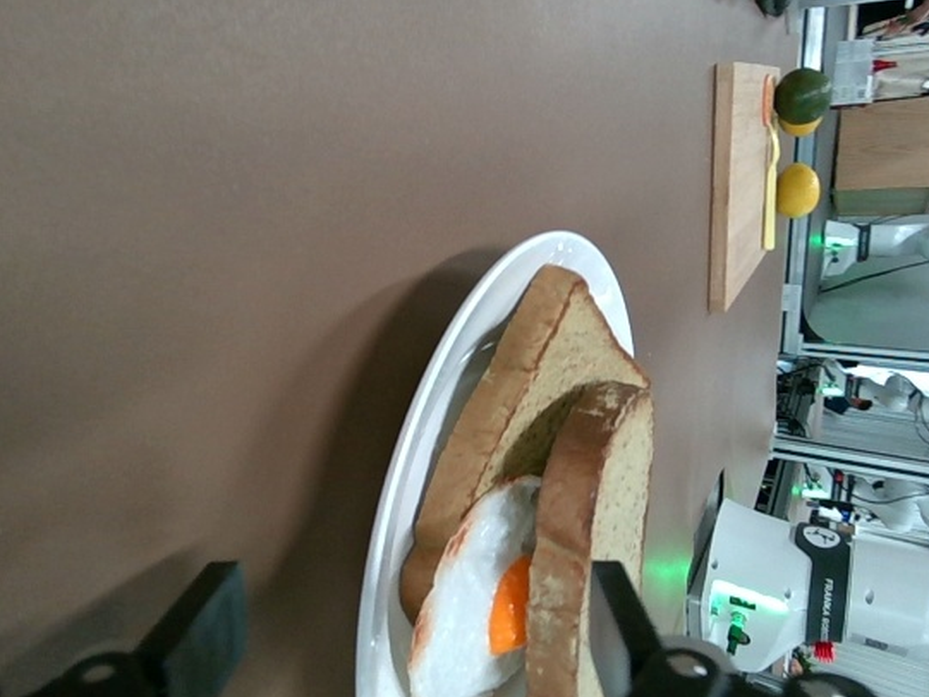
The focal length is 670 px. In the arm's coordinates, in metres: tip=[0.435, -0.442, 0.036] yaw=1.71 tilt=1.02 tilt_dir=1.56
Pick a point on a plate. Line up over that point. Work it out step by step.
Plate: pixel (390, 533)
Where the gripper would land: (296, 538)
Error right in the picture ~ 0.003 m
Error up in the picture ~ 0.009 m
Picture right, in the arm's axes = (cos(yaw), sin(yaw)) = (cos(1.71), sin(1.71)) = (-0.139, 0.990)
Picture up, in the arm's axes = (-sin(yaw), cos(yaw)) = (-0.990, -0.139)
Move = error right * picture right + error up * picture up = 0.003 * (-0.139, 0.990) + 0.009 * (-0.990, -0.139) = (-0.009, 0.002) m
New position = tip + move = (0.435, -0.442) + (-0.009, 0.002) = (0.426, -0.440) m
Length of the move = sqrt((-0.009)**2 + 0.002**2) = 0.009 m
Lined up already (within 0.02 m)? 0.009 < 0.02, so yes
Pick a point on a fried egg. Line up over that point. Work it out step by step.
Fried egg: pixel (471, 627)
Where the gripper would land: (296, 538)
Error right in the picture ~ 0.043 m
Error up in the picture ~ -0.045 m
Picture right, in the arm's axes = (cos(yaw), sin(yaw)) = (cos(1.71), sin(1.71)) = (-0.139, 0.990)
Picture up, in the arm's axes = (-sin(yaw), cos(yaw)) = (-0.990, -0.139)
Move = error right * picture right + error up * picture up = 0.043 * (-0.139, 0.990) + (-0.045) * (-0.990, -0.139) = (0.039, 0.049) m
New position = tip + move = (0.435, -0.442) + (0.039, 0.049) = (0.474, -0.393) m
Length of the move = sqrt(0.039**2 + 0.049**2) = 0.063 m
Lined up already (within 0.02 m)? 0.063 >= 0.02, so no
